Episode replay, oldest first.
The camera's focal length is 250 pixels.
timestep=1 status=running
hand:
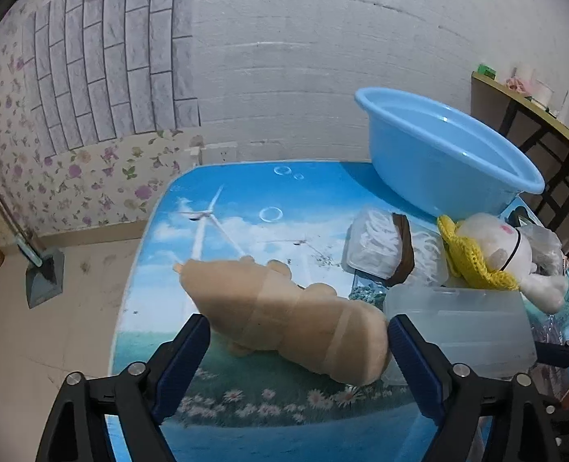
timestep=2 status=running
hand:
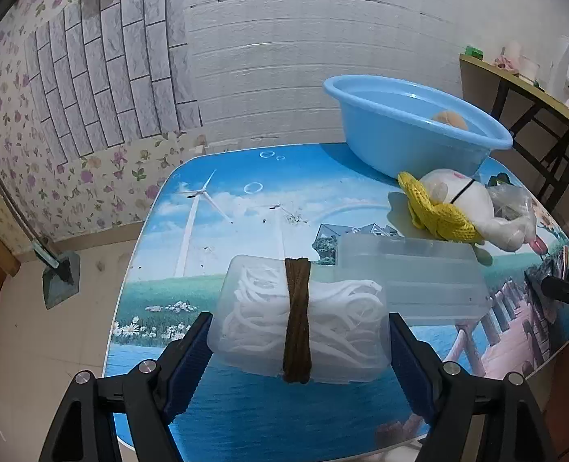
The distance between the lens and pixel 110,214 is 34.8 in.
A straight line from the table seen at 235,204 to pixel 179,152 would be 25.3 in long.
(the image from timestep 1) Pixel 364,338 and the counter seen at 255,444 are 3.3 in apart.
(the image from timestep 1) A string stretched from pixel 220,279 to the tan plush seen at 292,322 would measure 1.7 in.
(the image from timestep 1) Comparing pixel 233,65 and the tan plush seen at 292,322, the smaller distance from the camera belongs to the tan plush seen at 292,322.
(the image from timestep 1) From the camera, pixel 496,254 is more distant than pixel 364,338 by 1.0 in.
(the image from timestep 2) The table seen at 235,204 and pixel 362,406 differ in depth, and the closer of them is pixel 362,406.
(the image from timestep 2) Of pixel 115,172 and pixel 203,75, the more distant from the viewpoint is pixel 115,172.
